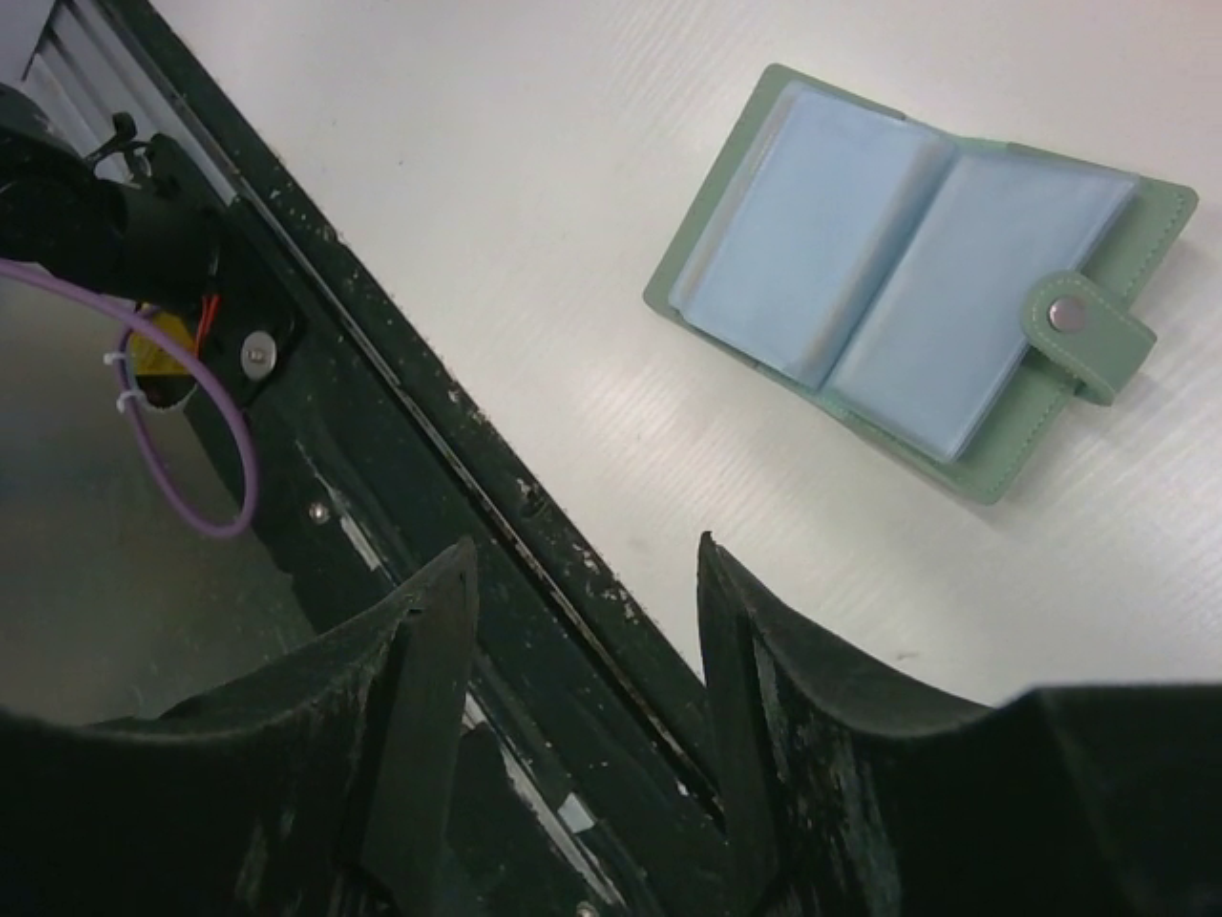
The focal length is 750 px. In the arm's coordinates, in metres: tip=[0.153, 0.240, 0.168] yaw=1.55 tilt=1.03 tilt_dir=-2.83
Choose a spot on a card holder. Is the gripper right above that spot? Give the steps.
Card holder: pixel (930, 281)
Where the gripper would land: (795, 538)
Gap right in the image ~ 0.054 m
Gap up in the image ~ 0.084 m
Image right, in the arm's axes = (cos(yaw), sin(yaw)) = (cos(1.55), sin(1.55)) = (0.021, 1.000)
Image up, in the arm's axes = (-sin(yaw), cos(yaw)) = (-1.000, 0.021)
Move = gap right * image right + gap up * image up = 0.054 * (0.021, 1.000) + 0.084 * (-1.000, 0.021) = (-0.083, 0.056) m
Goal = tip + move = (0.153, 0.240) + (-0.083, 0.056) = (0.070, 0.296) m
Length of the move = sqrt((-0.083)**2 + 0.056**2) = 0.100 m
Lined up (within 0.02 m)? 0.100 >= 0.02, so no
